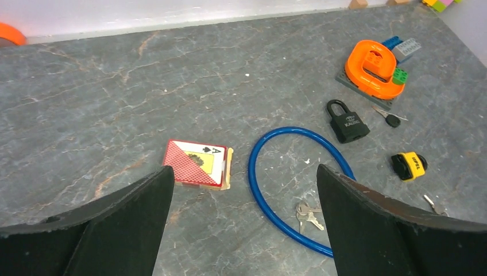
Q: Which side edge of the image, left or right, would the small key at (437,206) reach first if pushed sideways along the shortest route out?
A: right
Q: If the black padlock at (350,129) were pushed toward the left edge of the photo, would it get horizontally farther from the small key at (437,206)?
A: yes
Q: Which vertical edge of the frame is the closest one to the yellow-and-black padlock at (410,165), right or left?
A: right
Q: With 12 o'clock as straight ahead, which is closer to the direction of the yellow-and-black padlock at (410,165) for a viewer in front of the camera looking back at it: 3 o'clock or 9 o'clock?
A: 9 o'clock
